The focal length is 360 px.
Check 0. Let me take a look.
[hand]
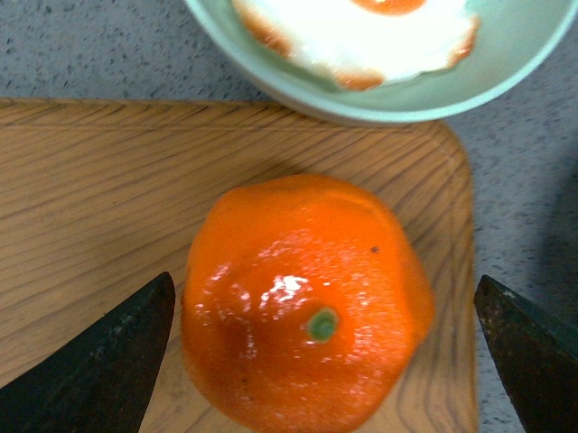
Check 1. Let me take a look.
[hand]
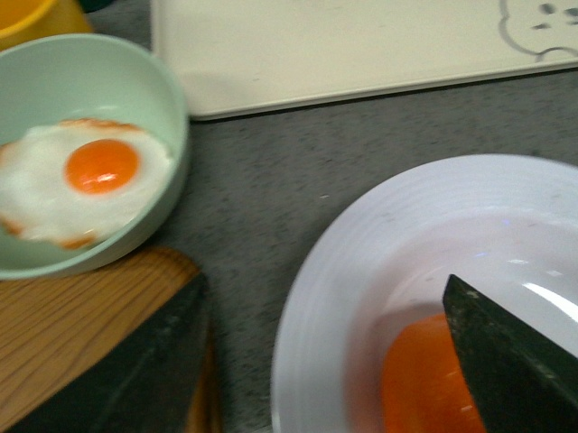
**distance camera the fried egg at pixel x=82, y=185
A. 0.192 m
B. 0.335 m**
A.

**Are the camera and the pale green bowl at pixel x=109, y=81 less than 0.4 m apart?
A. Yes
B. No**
A.

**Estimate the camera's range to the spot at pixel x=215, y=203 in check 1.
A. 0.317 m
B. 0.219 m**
B.

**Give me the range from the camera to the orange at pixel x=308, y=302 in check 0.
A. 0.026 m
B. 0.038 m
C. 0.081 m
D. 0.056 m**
C.

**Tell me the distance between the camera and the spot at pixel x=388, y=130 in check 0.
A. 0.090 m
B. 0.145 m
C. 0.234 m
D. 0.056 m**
B.

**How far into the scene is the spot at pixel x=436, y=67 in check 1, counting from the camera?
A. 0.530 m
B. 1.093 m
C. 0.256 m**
C.

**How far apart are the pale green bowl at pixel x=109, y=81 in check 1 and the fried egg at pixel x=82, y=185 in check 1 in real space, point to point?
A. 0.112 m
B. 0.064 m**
B.

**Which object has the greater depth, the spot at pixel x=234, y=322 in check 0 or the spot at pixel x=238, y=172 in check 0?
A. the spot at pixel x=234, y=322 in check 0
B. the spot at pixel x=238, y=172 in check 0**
B.

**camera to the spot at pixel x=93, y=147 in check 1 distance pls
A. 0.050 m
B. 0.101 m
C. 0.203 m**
C.

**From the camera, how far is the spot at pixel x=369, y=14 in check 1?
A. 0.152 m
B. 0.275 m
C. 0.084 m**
B.

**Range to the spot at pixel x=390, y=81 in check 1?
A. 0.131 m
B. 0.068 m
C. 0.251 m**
C.

